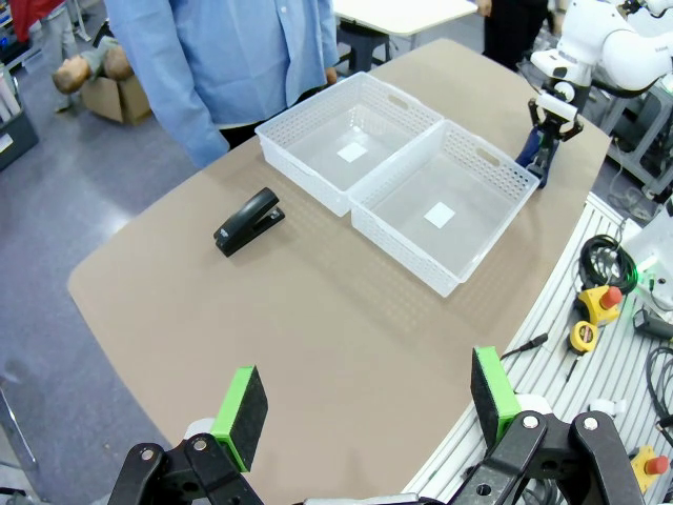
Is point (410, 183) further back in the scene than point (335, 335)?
Yes
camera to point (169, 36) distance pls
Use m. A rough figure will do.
Roughly 0.53 m
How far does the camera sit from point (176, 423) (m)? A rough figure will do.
Roughly 0.44 m
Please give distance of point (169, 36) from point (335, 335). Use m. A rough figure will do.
Roughly 0.56 m
